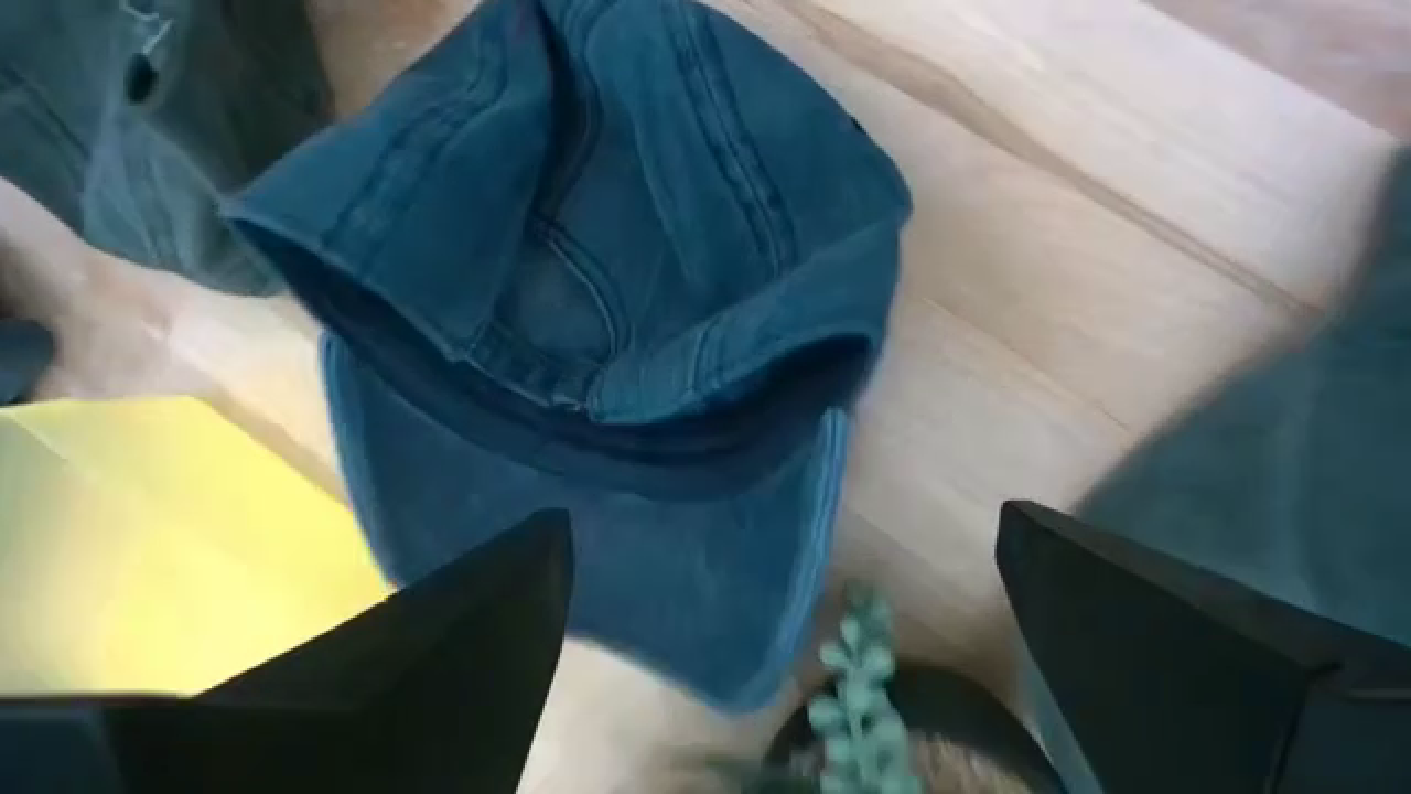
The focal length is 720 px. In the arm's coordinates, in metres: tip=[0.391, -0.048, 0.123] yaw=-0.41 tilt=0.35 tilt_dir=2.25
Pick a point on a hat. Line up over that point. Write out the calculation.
Hat: pixel (580, 241)
Spot straight below the gripper: (855, 411)
Error right in the image ~ -0.092 m
Error up in the image ~ 0.048 m
Image right, in the arm's axes = (cos(yaw), sin(yaw)) = (cos(-0.41), sin(-0.41)) = (0.917, -0.399)
Image up, in the arm's axes = (-sin(yaw), cos(yaw)) = (0.399, 0.917)
Move = error right * image right + error up * image up = -0.092 * (0.917, -0.399) + 0.048 * (0.399, 0.917) = (-0.065, 0.081) m
New position = tip + move = (0.391, -0.048) + (-0.065, 0.081) = (0.326, 0.033) m
Length of the move = sqrt((-0.065)**2 + 0.081**2) = 0.104 m
Lined up before the move (within 0.02 m)? 0.104 >= 0.02, so no
